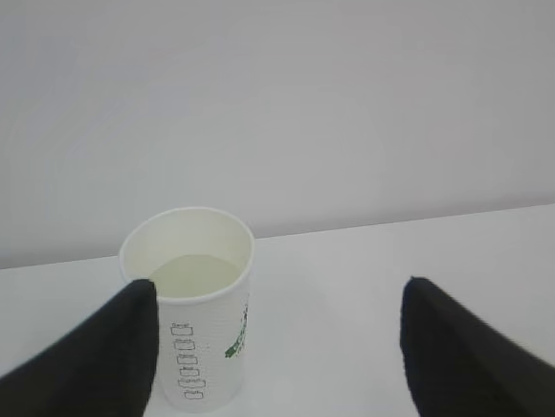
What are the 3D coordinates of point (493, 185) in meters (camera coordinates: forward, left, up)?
(0.538, -0.243, 0.026)

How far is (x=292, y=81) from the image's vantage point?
40.7cm

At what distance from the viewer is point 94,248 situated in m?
0.47

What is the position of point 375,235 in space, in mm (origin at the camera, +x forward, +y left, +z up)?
(491, -102, -28)

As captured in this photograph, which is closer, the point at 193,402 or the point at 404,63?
the point at 193,402

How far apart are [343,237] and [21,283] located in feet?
1.00

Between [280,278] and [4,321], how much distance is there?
23.1 cm

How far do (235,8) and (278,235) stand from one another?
24.3 cm

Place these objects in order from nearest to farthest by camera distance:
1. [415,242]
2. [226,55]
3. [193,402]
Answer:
[193,402]
[226,55]
[415,242]

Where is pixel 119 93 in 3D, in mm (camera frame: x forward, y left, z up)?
(381, 129, 94)

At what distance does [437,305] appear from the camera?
0.333 feet

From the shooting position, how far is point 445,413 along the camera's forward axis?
96 mm

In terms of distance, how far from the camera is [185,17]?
0.35 metres

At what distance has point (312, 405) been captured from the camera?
323 mm

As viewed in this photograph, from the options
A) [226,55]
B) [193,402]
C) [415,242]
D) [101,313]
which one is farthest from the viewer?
[415,242]

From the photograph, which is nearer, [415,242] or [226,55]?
[226,55]

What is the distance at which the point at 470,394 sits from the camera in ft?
0.28

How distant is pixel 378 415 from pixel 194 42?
30.1 centimetres

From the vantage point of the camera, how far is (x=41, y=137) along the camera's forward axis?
15.38 inches

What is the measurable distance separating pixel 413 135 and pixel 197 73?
22.4cm

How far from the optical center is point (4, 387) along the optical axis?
0.07 meters

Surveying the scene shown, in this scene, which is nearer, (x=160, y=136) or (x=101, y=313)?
(x=101, y=313)

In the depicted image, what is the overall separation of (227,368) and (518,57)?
0.38m
